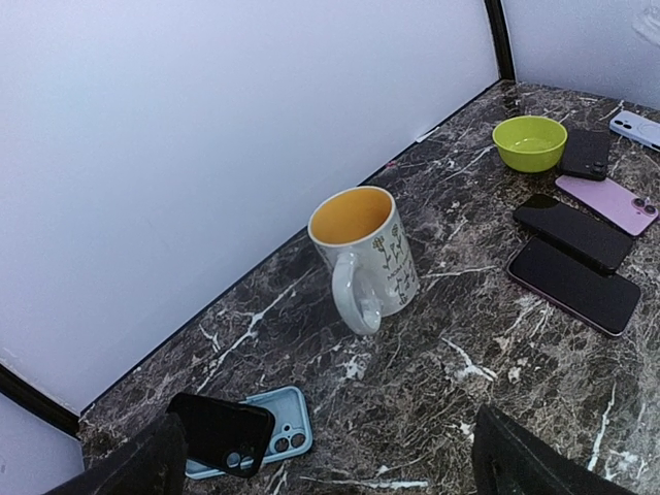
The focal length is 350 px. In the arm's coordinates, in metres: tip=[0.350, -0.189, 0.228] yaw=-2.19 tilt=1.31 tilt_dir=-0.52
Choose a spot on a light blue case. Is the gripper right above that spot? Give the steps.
Light blue case: at (274, 438)
Spot straight below the gripper: below the image
Error right in the image ≈ -0.136 m
Error up in the image ≈ 0.085 m
Image right, in the arm's axes = (cos(yaw), sin(yaw)) = (cos(-2.19), sin(-2.19)) = (-0.580, -0.814)
Image up, in the arm's axes = (-sin(yaw), cos(yaw)) = (0.814, -0.580)
Move = error right · image right + error up · image up = -0.136 · (-0.580, -0.814) + 0.085 · (0.814, -0.580) = (0.148, 0.061) m
Goal = tip + move = (0.350, -0.189) + (0.148, 0.061) = (0.498, -0.128) m
Length of the move = √(0.148² + 0.061²) = 0.160 m
Lined up (within 0.02 m)? 0.160 ≥ 0.02, so no
